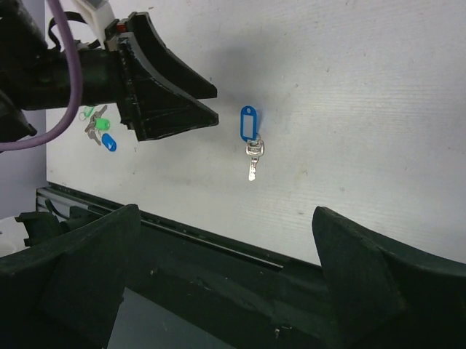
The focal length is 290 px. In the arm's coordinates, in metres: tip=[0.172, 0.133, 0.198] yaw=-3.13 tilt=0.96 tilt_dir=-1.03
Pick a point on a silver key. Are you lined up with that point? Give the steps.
Silver key: at (255, 148)
Spot straight below the gripper: (336, 179)
Offset right in the picture ~ -0.103 m
Offset up in the picture ~ 0.033 m
Picture right, in the arm's axes = (cos(yaw), sin(yaw)) = (cos(-3.13), sin(-3.13)) = (-1.000, -0.012)
Picture up, in the arm's axes = (-sin(yaw), cos(yaw)) = (0.012, -1.000)
Move = offset right * picture right + offset up * picture up = -0.103 * (-1.000, -0.012) + 0.033 * (0.012, -1.000) = (0.103, -0.032) m
Goal = tip + move = (0.172, 0.133) + (0.103, -0.032) = (0.275, 0.101) m
Distance to move = sqrt(0.103**2 + (-0.032)**2) = 0.108 m
Lined up (within 0.02 m)? 0.108 >= 0.02, so no
